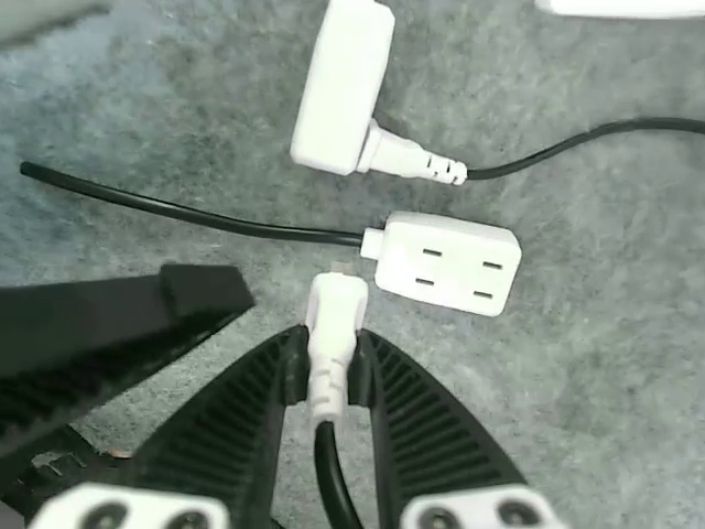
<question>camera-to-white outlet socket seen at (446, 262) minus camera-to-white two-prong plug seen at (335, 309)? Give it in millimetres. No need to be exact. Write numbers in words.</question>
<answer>Fifty-nine millimetres</answer>
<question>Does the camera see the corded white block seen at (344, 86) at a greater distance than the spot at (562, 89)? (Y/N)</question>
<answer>N</answer>
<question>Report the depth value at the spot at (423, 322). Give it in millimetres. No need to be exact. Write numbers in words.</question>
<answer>Two hundred fourteen millimetres</answer>
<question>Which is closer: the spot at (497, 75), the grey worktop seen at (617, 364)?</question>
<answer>The spot at (497, 75)</answer>
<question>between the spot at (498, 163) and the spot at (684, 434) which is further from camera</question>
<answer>The spot at (684, 434)</answer>
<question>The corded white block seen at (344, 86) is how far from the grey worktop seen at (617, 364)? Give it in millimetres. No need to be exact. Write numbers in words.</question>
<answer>One hundred seventy millimetres</answer>
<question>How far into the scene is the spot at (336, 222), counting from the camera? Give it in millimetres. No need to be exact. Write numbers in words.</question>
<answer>One hundred ninety-four millimetres</answer>
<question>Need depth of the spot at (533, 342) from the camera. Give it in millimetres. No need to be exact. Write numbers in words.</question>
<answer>Two hundred sixteen millimetres</answer>
